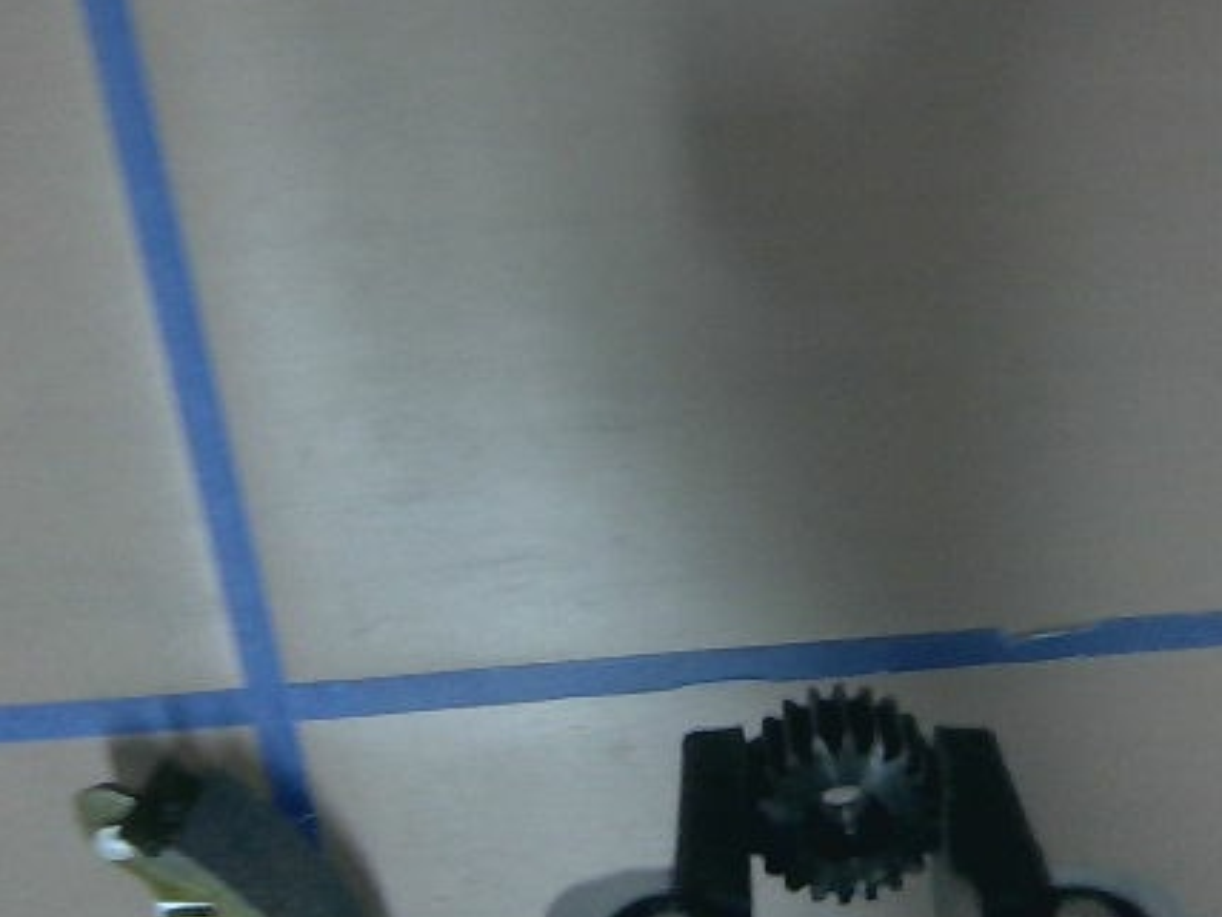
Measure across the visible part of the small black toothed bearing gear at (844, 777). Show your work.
Real size ≈ 2.3 cm
Edges: (842, 689), (849, 898)
Apparent size = sqrt((849 - 842)^2 + (898 - 689)^2) = 209 px
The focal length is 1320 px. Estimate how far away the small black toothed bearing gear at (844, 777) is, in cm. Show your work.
Depth = focal length * real size / apparent size = 1320 * 2.3 / 209 = 14.5 cm
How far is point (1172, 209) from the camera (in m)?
0.285
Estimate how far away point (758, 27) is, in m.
0.271
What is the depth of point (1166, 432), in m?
0.300
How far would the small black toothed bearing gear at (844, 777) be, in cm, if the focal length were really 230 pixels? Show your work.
Depth = focal length * real size / apparent size = 230 * 2.3 / 209 = 2.5 cm
